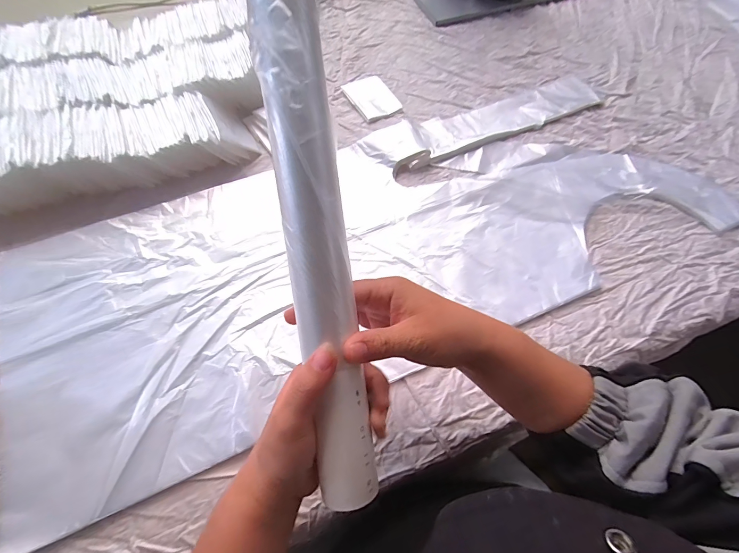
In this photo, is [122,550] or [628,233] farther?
[628,233]

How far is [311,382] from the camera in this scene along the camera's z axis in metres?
0.202

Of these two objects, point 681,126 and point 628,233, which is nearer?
point 628,233

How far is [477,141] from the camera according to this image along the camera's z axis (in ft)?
1.617

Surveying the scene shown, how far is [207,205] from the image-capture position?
0.433 metres

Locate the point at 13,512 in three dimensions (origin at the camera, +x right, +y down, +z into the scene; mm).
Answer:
(-294, 196, 288)

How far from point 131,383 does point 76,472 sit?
0.079 m

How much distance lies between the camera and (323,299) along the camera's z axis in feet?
0.719

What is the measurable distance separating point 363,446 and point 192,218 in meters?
0.342

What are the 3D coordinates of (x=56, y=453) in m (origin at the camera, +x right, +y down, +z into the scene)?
(-0.275, 0.156, 0.306)

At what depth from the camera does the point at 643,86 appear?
0.556 metres

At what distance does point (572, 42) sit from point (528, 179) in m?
0.346

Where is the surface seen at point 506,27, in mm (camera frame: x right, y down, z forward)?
(243, -445, 621)

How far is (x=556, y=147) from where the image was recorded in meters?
0.498

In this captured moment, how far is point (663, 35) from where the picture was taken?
62.0 centimetres

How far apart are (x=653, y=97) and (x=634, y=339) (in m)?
0.422

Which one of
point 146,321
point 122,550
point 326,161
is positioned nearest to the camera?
point 326,161

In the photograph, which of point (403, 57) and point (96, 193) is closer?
point (96, 193)

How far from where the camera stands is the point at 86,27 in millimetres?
488

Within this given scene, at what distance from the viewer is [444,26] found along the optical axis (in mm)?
616

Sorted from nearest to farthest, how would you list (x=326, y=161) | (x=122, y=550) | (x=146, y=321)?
(x=326, y=161) < (x=122, y=550) < (x=146, y=321)

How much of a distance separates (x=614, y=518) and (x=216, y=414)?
308 mm

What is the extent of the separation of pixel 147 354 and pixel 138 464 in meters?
0.099
